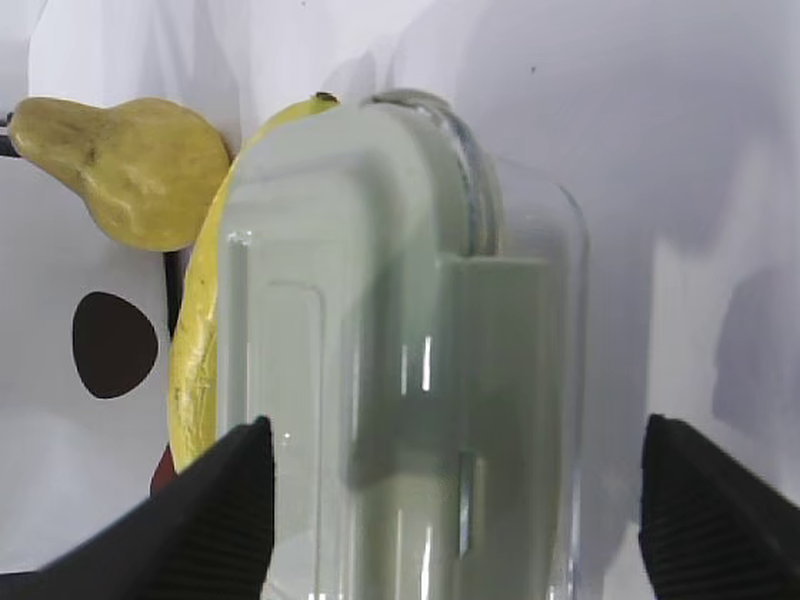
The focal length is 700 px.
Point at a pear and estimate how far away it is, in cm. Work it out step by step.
Location: (145, 160)
Opposite edges: (88, 210), (140, 99)
Span in the image = sqrt((140 - 88)**2 + (210 - 99)**2) = 123 px
True span ~ 5.5 cm
Depth = focal length * true span / span in the image = 700 * 5.5 / 123 = 31.3 cm
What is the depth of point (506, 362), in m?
0.12
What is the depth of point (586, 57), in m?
0.16
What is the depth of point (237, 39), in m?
0.33
